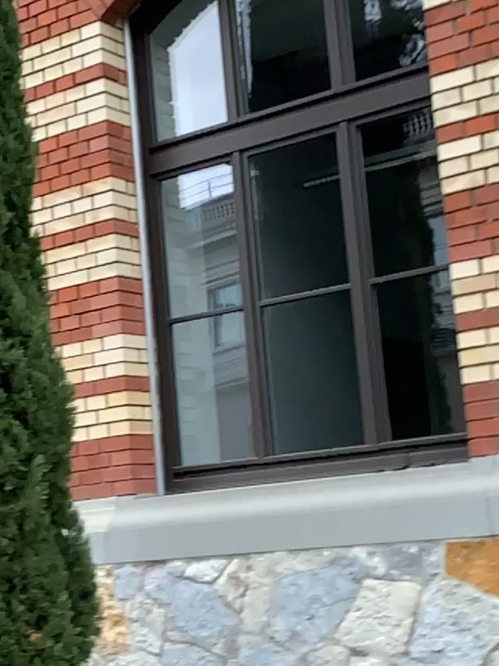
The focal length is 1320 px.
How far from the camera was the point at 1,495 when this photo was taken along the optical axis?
4571 mm

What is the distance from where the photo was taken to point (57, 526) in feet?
15.6

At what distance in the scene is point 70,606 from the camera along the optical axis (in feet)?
15.7

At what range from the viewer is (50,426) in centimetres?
470
